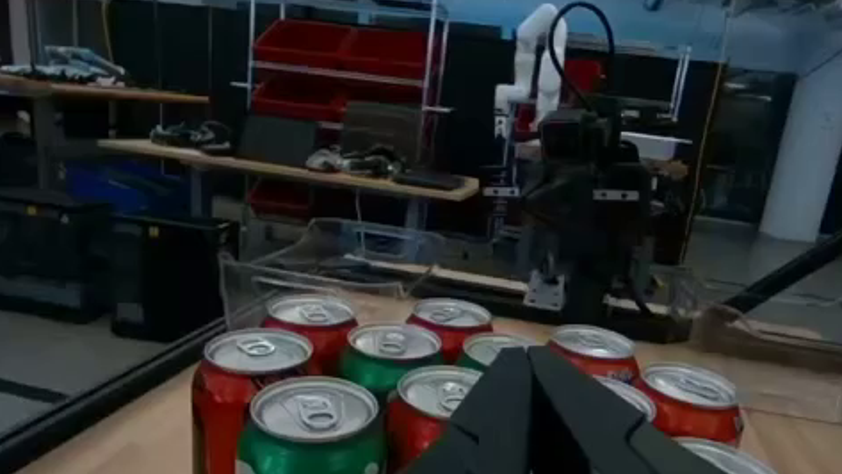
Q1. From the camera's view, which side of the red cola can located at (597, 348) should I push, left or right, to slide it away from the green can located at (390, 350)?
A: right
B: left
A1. B: left

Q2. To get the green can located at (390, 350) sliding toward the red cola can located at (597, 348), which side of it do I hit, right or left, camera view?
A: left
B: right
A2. A: left

